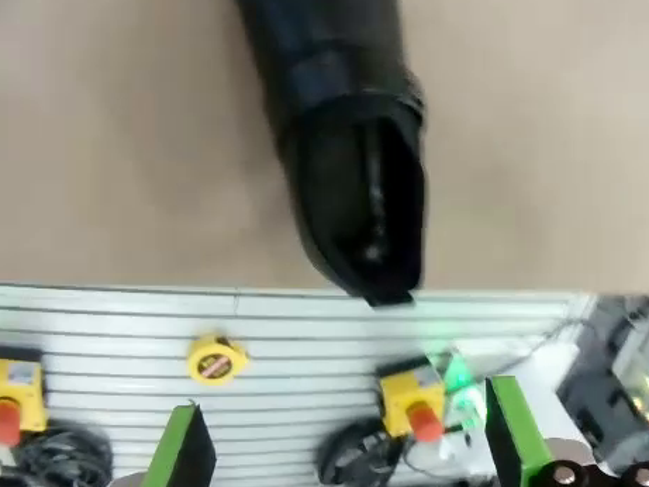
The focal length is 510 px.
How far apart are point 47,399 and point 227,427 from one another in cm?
23.7

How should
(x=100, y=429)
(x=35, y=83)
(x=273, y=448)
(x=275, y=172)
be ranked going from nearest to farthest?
(x=35, y=83)
(x=275, y=172)
(x=100, y=429)
(x=273, y=448)

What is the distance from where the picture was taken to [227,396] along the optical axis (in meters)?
0.61

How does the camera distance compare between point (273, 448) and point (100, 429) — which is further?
point (273, 448)

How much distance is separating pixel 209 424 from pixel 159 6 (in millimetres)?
528

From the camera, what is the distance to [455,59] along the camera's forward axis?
0.31 meters

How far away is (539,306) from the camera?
2.186ft

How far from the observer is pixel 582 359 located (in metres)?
2.22

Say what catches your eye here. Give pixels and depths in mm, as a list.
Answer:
- shoe (338, 111): 211 mm

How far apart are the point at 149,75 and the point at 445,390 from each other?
0.57 m

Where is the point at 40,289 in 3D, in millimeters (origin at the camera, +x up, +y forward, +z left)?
(-45, 464, 289)

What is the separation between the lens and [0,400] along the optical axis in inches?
17.45

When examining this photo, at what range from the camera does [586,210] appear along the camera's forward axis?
16.21 inches

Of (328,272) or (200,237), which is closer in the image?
(328,272)

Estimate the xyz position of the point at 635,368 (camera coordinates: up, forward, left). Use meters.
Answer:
(-0.658, 2.332, -1.662)

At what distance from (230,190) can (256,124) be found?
46 millimetres

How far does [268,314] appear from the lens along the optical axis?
55.3cm

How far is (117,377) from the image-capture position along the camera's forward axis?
21.59 inches
